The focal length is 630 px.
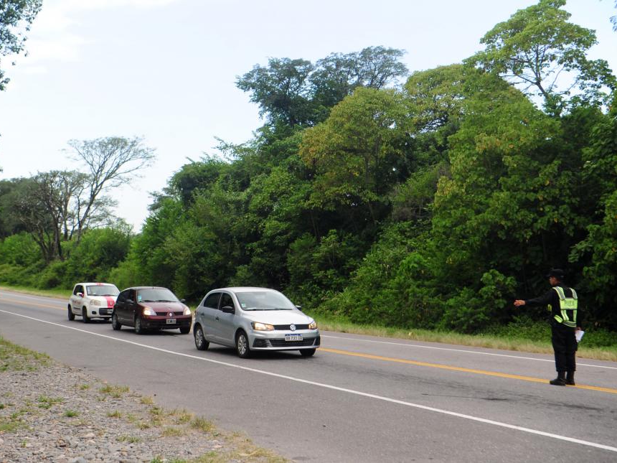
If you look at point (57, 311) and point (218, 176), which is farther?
point (218, 176)

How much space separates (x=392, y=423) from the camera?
25.4 feet

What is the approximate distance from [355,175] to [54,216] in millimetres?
55728

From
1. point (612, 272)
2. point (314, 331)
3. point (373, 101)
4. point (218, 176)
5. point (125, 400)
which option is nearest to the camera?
point (125, 400)

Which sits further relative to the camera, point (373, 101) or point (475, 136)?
point (373, 101)

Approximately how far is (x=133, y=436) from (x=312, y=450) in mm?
2010

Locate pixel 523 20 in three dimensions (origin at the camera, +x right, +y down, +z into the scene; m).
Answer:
(9.92, -9.74, 28.93)

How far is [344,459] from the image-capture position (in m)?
6.22

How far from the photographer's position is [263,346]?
47.0ft

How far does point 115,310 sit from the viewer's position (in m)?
24.0

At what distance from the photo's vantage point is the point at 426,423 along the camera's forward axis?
25.3 feet

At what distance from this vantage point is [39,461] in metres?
5.84

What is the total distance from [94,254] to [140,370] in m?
64.7

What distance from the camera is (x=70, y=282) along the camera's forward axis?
249 ft

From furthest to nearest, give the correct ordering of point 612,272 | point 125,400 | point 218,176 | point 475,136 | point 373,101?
point 218,176
point 373,101
point 475,136
point 612,272
point 125,400

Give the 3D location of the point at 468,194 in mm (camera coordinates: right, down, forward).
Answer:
(6755, -1573, 26425)

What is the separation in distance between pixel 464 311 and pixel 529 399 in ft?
58.0

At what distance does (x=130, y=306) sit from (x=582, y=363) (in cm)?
1521

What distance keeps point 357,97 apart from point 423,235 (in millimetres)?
8487

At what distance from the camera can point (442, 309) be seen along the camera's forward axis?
28.7 m

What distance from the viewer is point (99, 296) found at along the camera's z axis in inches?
1107

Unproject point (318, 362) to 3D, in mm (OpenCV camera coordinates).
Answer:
(233, 2937, 14084)

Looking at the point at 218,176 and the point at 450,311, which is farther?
the point at 218,176
